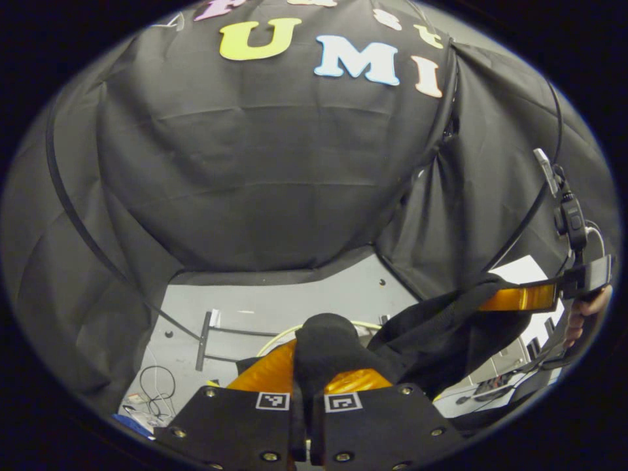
**Please tell me the depth of point <170, 358> as seen from the camera.**
Roughly 341 mm from the viewpoint.

**Point <227, 371> or point <273, 389>, farther from camera?**
Point <227, 371> is further.

**What is the Euclidean distance between point <227, 371> and point <273, 389>?**
approx 427 mm

**Now find how far point <170, 358> is from point <191, 369>.**
Approximately 72 mm.

**Compute the norm of the vector from point <224, 351> to point <183, 347>.**
Close to 115 mm.

